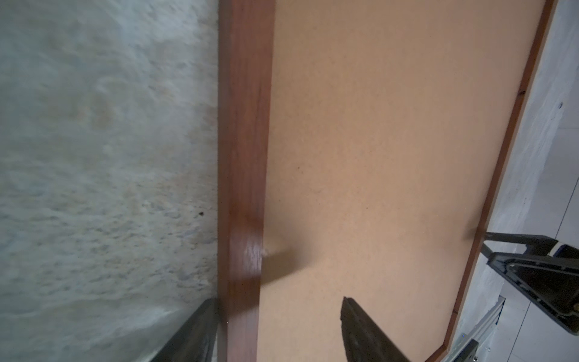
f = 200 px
the spot at (433, 126) depth ... 0.15 m
depth reading for the spot at (439, 195) ... 0.18 m
the spot at (413, 219) z-depth ... 0.16 m
Distance (the spot at (439, 195), the spot at (278, 216)) ... 0.16 m
closer: the spot at (278, 216) or the spot at (458, 109) ... The spot at (278, 216)
